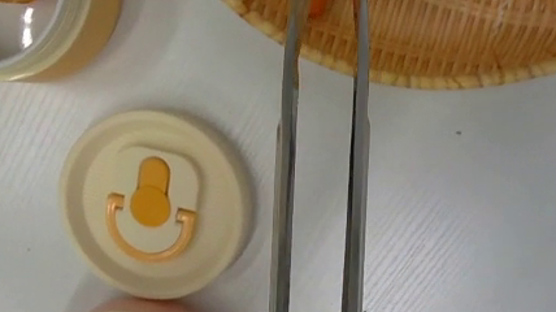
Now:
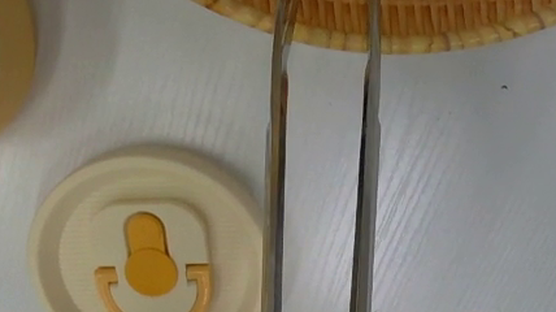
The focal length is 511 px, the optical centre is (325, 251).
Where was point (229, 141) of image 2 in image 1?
[237, 122]
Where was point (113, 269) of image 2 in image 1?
[122, 197]
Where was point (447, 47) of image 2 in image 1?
[408, 85]
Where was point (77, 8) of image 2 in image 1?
[153, 0]
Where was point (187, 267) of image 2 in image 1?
[179, 210]
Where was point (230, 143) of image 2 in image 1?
[237, 125]
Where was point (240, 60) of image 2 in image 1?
[260, 64]
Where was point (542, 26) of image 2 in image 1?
[480, 85]
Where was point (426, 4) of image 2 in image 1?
[404, 53]
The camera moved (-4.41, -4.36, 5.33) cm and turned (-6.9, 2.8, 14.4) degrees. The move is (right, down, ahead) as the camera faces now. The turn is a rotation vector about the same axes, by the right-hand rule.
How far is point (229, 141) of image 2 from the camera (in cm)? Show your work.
In image 1: (237, 122)
Lens distortion: small
Without the rotation = (237, 122) rotated by (6.9, -2.8, -14.4) degrees = (169, 84)
Disparity in x = 169 - 229 = -60 px
Pixels from centre = 169 - 325 = -156 px
Depth = (focal length × move right - pixels from centre × move ahead) / disparity = (511 × (-4.41) - (-156) × 5.33) / (-60) = (-2253.51 - (-831.48)) / (-60) = -1422.03 / (-60) = 23.7 cm
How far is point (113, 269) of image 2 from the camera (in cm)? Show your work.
In image 1: (122, 197)
Lens distortion: small
Without the rotation = (122, 197) rotated by (6.9, -2.8, -14.4) degrees = (74, 190)
Disparity in y = 190 - 269 = -79 px
Pixels from centre = 190 - 251 = -61 px
Depth = (focal length × move down - pixels from centre × move ahead) / disparity = (511 × (-4.36) - (-61) × 5.33) / (-79) = (-2227.96 - (-325.13)) / (-79) = -1902.83 / (-79) = 24.1 cm
